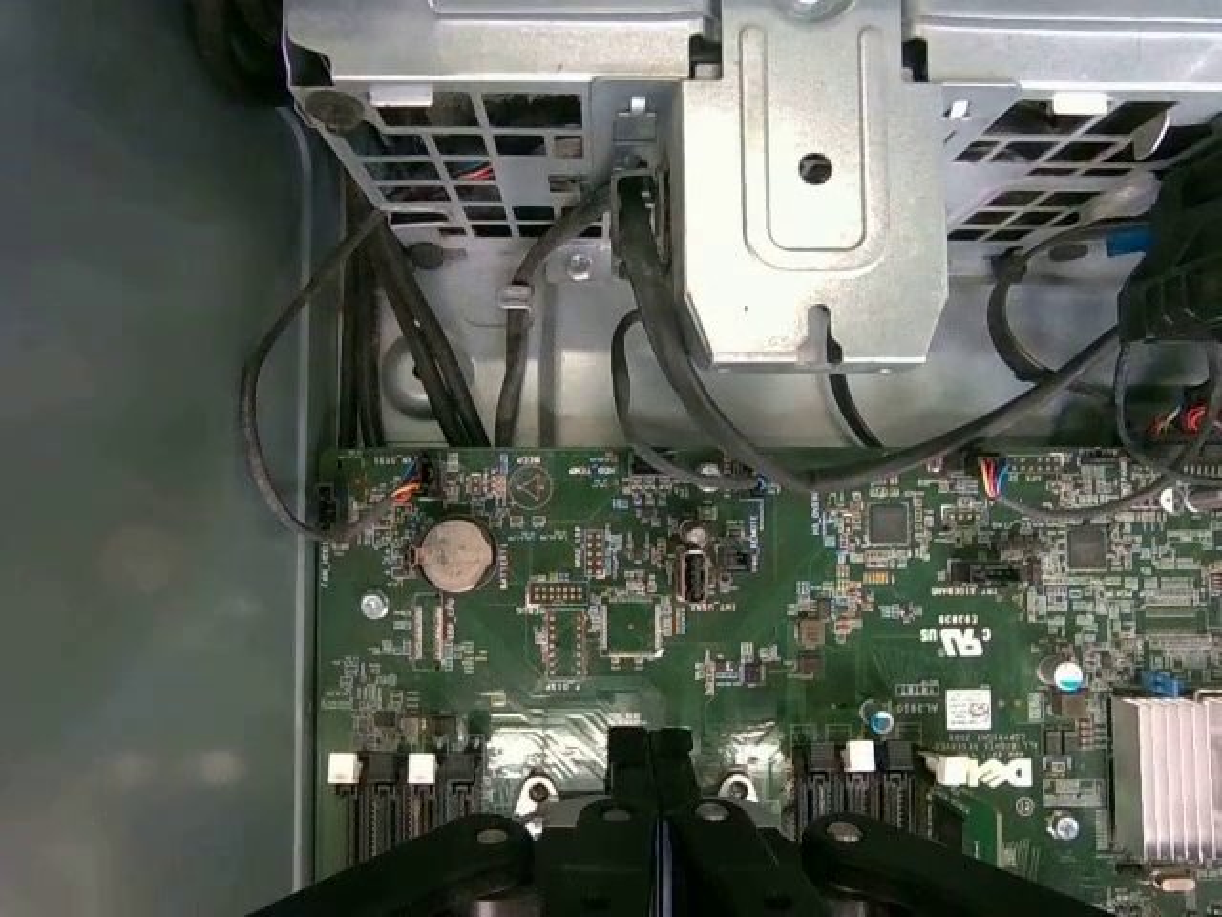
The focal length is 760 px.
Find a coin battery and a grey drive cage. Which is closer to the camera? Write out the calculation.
Coin battery: pixel (455, 554), depth ≈ 20.8 cm
Grey drive cage: pixel (821, 191), depth ≈ 13.7 cm
Depths: 13.7 < 20.8
Closer to the camera: grey drive cage
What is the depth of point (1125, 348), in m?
0.210
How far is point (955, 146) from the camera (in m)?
0.166
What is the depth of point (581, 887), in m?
0.089
